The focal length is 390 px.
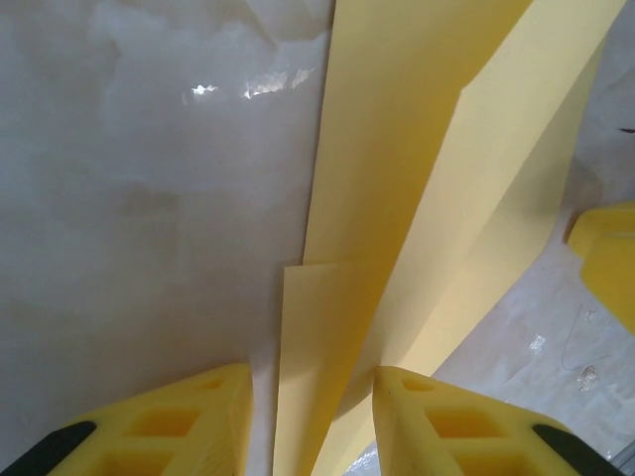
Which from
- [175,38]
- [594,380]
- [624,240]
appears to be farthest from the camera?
[594,380]

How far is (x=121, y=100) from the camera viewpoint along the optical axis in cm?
6.4

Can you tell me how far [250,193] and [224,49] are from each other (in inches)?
1.06

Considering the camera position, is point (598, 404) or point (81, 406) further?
point (598, 404)

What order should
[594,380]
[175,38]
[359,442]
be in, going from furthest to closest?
[594,380]
[359,442]
[175,38]

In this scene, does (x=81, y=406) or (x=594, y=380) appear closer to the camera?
(x=81, y=406)

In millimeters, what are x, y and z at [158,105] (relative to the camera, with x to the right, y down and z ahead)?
(-26, -23, 67)

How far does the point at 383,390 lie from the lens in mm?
82

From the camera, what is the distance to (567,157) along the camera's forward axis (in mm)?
124

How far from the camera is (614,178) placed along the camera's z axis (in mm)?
142

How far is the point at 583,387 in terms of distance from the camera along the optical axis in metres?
0.19

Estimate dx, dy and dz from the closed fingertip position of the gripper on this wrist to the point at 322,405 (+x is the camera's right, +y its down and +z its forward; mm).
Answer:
(3, 12, 15)

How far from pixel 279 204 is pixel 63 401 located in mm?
58

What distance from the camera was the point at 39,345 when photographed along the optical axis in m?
0.07

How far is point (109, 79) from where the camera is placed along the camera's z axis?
0.06m

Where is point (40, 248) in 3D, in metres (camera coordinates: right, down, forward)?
(-0.046, 0.001, 0.066)

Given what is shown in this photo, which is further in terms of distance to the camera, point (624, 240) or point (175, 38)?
point (624, 240)

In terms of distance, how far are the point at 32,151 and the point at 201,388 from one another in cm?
5.2

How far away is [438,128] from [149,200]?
2.64 inches

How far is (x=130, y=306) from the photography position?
0.250 feet

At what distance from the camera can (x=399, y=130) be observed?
89 mm

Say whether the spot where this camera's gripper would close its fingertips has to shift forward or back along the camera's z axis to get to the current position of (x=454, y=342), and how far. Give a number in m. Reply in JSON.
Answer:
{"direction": "forward", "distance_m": 0.036}

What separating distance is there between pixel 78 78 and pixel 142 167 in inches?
0.64

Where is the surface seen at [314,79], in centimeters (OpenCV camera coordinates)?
(0.1, -3.2, 7.8)

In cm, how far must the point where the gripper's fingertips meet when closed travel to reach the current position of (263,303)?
2.3

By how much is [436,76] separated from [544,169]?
5.6 centimetres

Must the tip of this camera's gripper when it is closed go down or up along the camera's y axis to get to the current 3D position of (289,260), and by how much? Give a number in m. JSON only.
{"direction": "up", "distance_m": 0.030}
